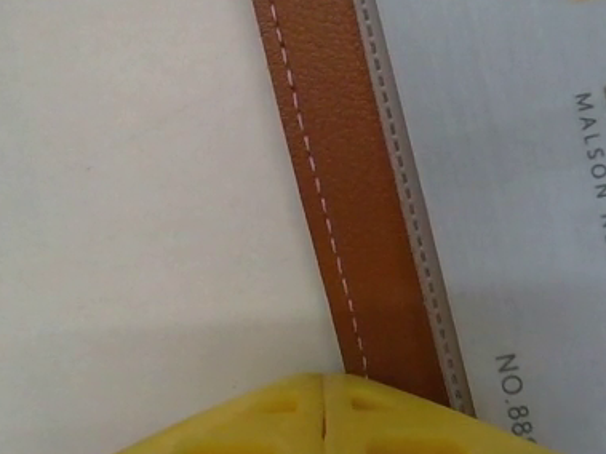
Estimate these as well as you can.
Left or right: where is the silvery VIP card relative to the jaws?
right
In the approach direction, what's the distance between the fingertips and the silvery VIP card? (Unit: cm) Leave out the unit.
0.9
